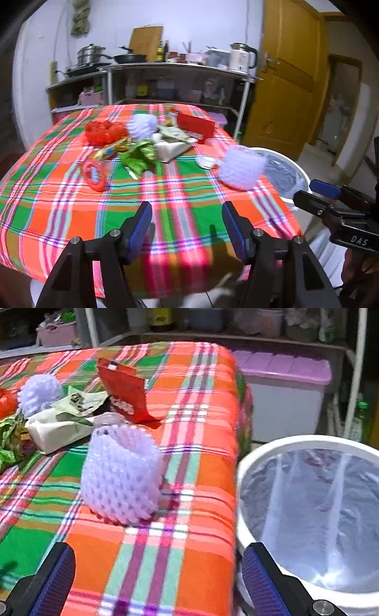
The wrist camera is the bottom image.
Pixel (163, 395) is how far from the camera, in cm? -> 38.5 cm
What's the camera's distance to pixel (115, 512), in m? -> 0.199 m
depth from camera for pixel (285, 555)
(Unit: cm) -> 41.5 cm
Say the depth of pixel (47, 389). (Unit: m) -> 0.313 m
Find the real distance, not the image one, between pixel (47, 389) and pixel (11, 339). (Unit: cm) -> 136.9 cm
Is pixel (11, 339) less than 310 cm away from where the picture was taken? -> yes
